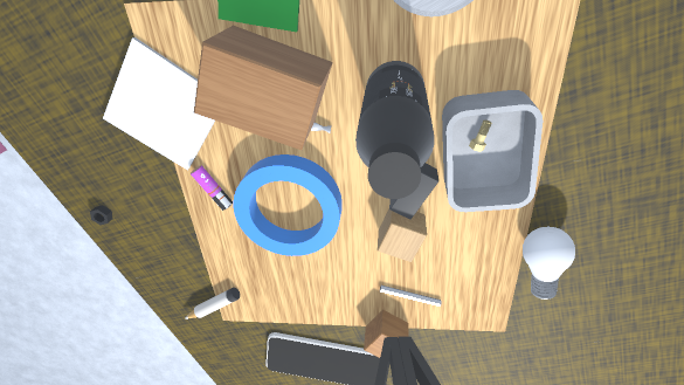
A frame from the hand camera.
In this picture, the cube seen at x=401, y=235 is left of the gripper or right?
right
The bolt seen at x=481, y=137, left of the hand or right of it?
right
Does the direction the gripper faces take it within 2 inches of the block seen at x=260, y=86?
no
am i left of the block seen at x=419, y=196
yes
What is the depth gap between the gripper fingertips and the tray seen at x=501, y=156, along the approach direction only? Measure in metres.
0.261 metres
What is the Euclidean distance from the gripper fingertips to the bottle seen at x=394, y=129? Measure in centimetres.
14.7 centimetres
